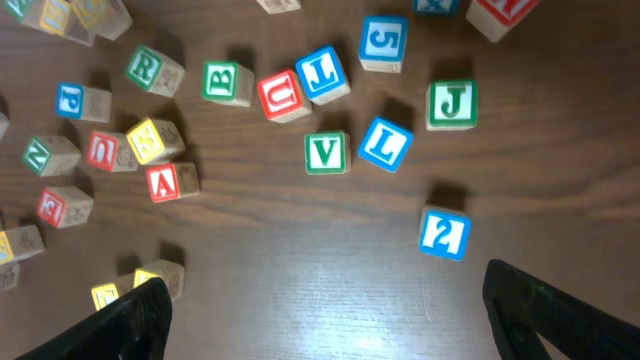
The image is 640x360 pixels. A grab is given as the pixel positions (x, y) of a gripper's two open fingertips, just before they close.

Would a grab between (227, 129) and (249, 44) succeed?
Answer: Yes

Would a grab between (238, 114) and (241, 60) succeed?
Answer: Yes

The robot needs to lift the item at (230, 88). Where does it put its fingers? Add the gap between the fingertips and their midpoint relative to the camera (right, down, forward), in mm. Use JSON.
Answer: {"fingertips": [[229, 50], [236, 125]], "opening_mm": 65, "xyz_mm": [-72, -78, 279]}

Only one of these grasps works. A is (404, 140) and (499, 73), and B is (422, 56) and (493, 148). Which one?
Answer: B

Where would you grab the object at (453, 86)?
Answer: [[410, 110], [486, 108]]

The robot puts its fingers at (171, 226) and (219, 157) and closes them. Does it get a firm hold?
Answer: No

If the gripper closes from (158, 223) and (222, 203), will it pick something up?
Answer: No

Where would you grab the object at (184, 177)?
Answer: [[147, 190], [215, 173]]

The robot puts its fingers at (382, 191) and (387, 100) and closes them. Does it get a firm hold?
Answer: Yes

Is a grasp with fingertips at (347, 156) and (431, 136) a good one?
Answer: No

